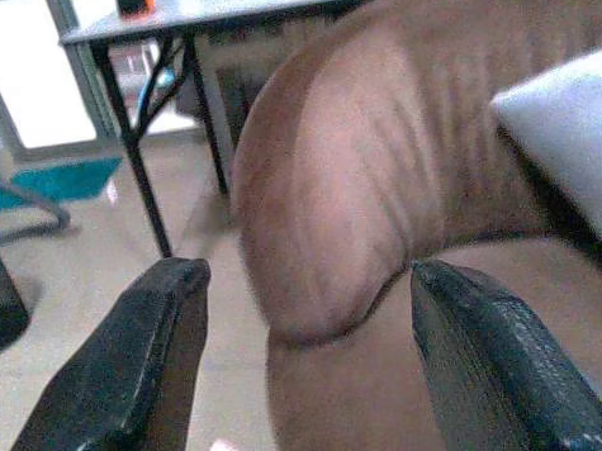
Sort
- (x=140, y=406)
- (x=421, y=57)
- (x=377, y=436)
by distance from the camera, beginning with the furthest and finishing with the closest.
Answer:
1. (x=421, y=57)
2. (x=377, y=436)
3. (x=140, y=406)

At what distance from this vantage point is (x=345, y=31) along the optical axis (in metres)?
0.693

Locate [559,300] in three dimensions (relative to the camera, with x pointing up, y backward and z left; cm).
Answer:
(-8.6, -60.9, -29.5)

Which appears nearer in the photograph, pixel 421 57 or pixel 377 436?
pixel 377 436

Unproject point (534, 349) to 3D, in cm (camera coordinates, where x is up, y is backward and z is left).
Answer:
(-1.6, -6.9, -3.0)

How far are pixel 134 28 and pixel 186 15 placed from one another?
0.310 feet

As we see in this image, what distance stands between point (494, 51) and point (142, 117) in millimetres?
695

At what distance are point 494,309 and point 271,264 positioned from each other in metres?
0.496

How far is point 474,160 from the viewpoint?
69.5cm

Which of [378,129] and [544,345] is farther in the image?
[378,129]

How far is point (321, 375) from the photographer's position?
0.591m

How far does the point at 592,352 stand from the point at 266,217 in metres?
0.359

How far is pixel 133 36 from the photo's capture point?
2.953ft

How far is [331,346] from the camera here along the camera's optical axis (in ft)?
2.029

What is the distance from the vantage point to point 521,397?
63mm

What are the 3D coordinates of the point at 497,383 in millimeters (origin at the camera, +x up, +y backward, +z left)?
(-20, -66, -25)

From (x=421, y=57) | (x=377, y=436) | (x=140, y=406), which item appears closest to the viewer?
(x=140, y=406)

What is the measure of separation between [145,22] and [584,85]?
0.706 m

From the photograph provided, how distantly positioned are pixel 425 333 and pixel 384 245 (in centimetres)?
56.7

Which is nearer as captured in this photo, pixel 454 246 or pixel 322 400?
pixel 322 400

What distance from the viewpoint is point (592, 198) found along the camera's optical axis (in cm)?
58.2

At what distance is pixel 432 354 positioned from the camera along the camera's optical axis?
92 millimetres

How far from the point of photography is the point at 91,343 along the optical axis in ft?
0.222
